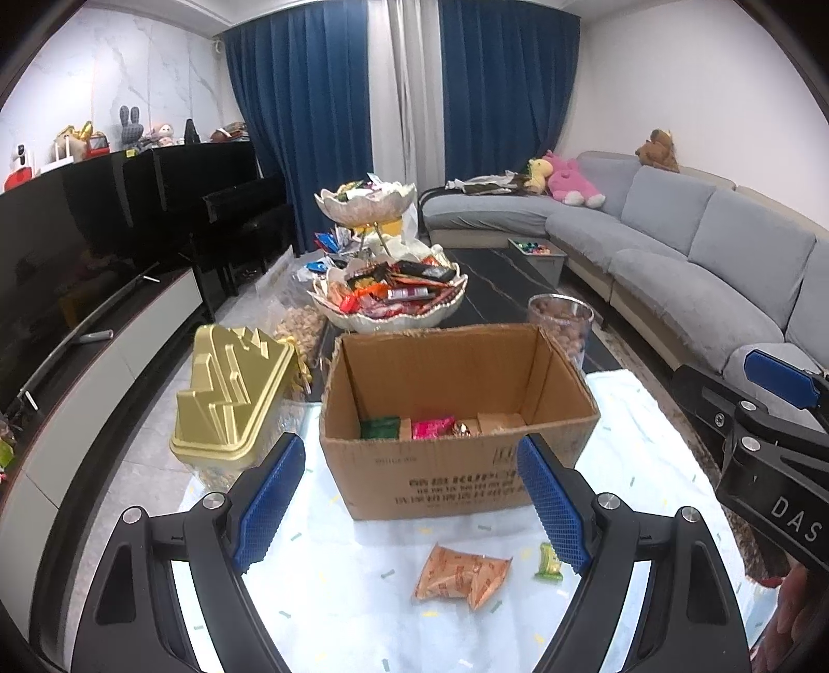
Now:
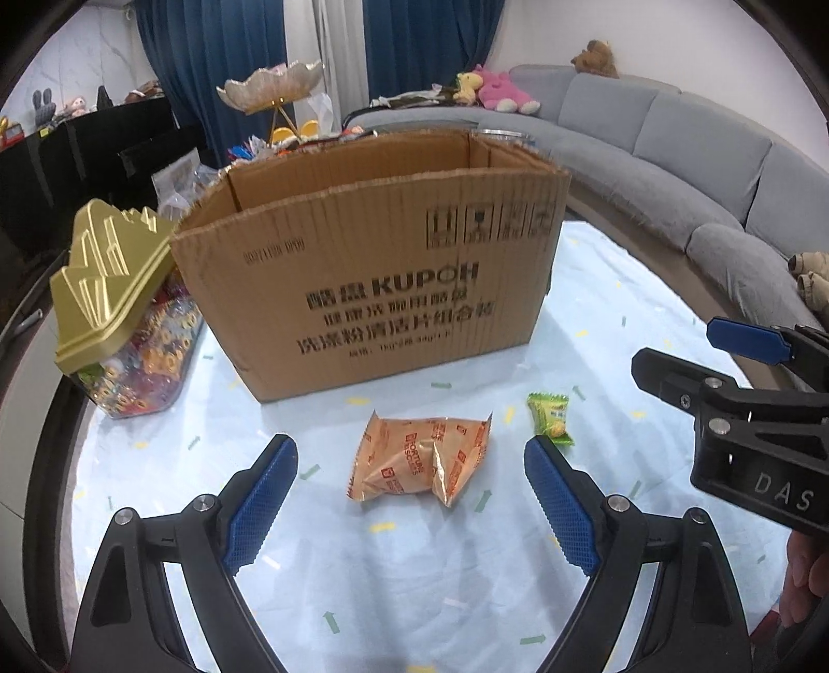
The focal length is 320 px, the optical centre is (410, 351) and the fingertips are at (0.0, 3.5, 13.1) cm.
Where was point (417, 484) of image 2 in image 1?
[458, 593]
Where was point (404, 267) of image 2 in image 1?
[475, 472]
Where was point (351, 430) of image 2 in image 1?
[419, 550]
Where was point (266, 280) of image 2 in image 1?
[386, 471]
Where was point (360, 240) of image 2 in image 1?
[452, 461]
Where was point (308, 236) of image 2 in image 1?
[420, 457]
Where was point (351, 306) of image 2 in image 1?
[436, 487]
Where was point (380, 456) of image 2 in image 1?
[438, 574]
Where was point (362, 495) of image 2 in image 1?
[423, 596]
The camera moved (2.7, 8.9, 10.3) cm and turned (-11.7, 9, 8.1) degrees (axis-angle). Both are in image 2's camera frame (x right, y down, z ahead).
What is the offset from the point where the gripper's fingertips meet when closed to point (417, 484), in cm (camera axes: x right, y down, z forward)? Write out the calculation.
Same point in image 1: (458, 593)
Lens distortion: too large to triangulate
Depth ≈ 16.4 cm
Right of the camera ≈ 0.4 cm
Down from the camera ≈ 7.3 cm
From the fingertips = (right, down, depth) - fingertips = (0.4, 7.3, 16.4) - (0.0, 3.5, 13.1) = (0.4, 3.8, 3.3) cm
Is that point where the fingertips would close? no
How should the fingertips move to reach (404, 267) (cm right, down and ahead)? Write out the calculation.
Same point in image 1: (475, 472)
Lens distortion: too large to triangulate
Depth ≈ 17.2 cm
Right of the camera = (x - centre x) × depth / focal length = (404 - 410) × 17.2 / 320 = -0.3 cm
Down from the camera = (y - centre y) × depth / focal length = (267 - 351) × 17.2 / 320 = -4.5 cm
From the fingertips = (right, down, depth) - fingertips = (-0.3, -4.5, 17.2) - (0.0, 3.5, 13.1) = (-0.3, -8.0, 4.1) cm
Is that point where the fingertips would close? no
